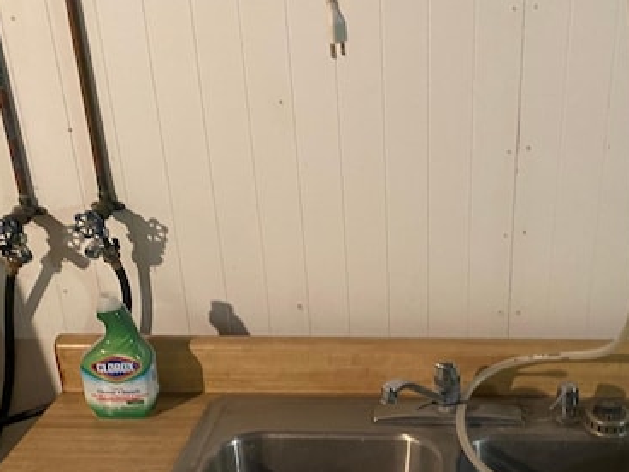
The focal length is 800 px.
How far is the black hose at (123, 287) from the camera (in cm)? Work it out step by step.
Edges: (117, 265), (131, 311)
Real size ≈ 7.0 cm
Apparent size = √((131 − 117)² + (311 − 265)²) = 48 px
Distance = focal length × real size ÷ apparent size = 800 × 7.0 ÷ 48 = 116.7 cm
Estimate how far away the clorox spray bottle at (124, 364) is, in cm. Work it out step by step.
Edges: (109, 294), (124, 418)
Real size ≈ 17.6 cm
Apparent size = √((124 − 109)² + (418 − 294)²) = 125 px
Distance = focal length × real size ÷ apparent size = 800 × 17.6 ÷ 125 = 112.6 cm
